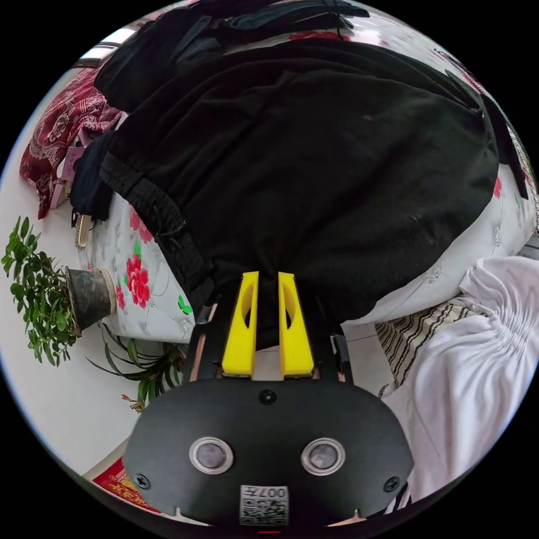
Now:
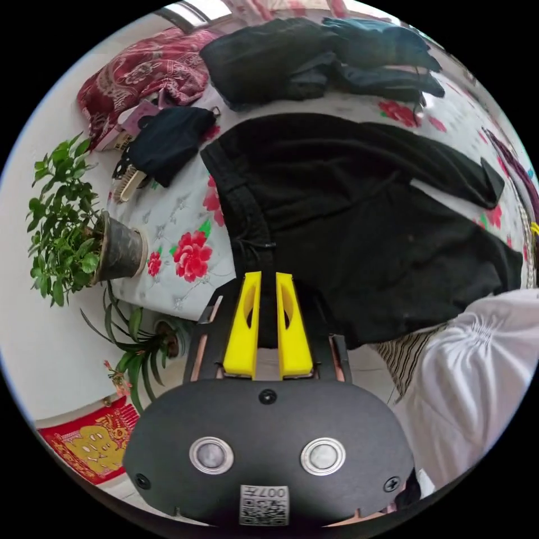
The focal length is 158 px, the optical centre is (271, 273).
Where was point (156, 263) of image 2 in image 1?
[121, 296]
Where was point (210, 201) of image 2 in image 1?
[134, 220]
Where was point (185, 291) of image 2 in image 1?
[144, 317]
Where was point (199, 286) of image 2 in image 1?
[150, 310]
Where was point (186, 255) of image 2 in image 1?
[134, 282]
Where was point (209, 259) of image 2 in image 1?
[148, 280]
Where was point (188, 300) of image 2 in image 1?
[150, 325]
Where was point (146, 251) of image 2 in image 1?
[112, 286]
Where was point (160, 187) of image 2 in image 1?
[102, 221]
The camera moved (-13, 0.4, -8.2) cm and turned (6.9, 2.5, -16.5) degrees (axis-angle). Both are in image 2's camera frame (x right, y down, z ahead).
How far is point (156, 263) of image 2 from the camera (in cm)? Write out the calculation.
Match in image 1: (121, 296)
Lens distortion: too large to triangulate
Depth by eye: about 40.8 cm
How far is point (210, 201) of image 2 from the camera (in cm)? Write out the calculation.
Match in image 1: (134, 220)
Lens distortion: too large to triangulate
Depth by eye: about 35.2 cm
